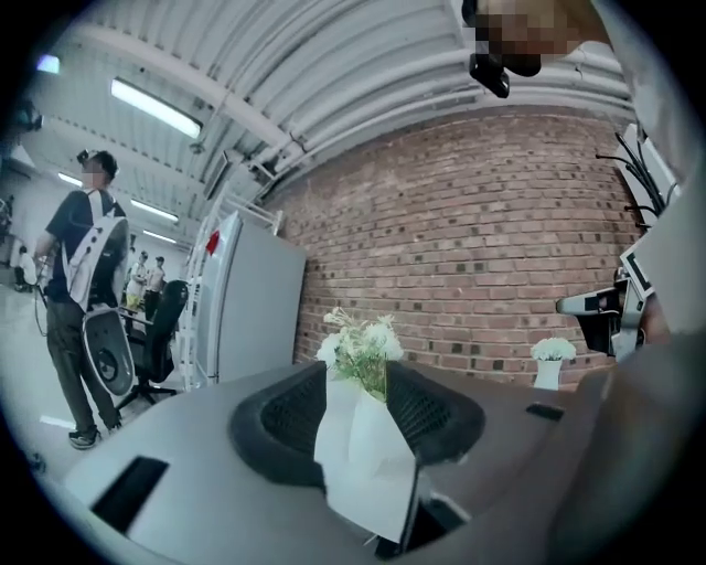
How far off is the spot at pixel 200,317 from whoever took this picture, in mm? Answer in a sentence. Relative to the camera, the spot at pixel 200,317 sits at a depth of 769 millimetres.
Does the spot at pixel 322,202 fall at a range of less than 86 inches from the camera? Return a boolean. True
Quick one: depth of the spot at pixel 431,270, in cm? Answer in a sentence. The camera sees the spot at pixel 431,270 at a depth of 73.7 centimetres.
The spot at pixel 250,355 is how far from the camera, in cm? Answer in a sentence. Along the camera's viewing axis, the spot at pixel 250,355 is 77.0 centimetres out.
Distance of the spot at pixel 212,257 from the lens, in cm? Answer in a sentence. The estimated depth of the spot at pixel 212,257 from the camera is 78.7 centimetres.
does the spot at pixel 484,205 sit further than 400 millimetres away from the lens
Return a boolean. True
